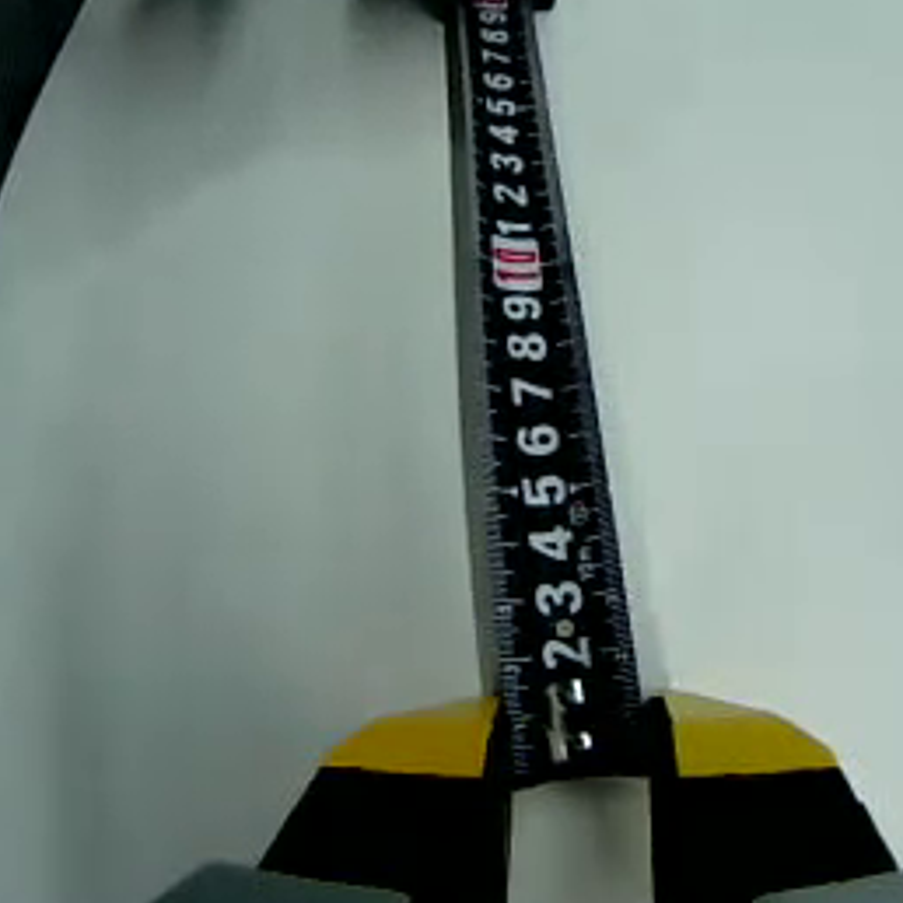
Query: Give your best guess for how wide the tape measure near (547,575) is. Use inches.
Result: 0.9 inches
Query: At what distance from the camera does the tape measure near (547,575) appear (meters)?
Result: 0.122 meters
